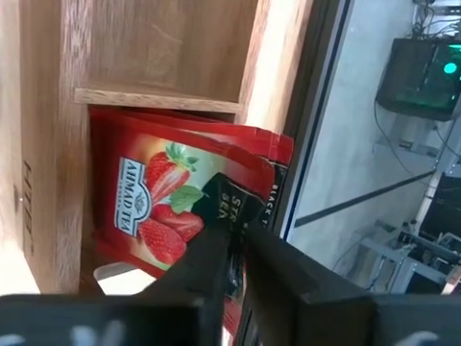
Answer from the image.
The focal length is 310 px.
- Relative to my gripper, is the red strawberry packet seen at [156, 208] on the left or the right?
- Left
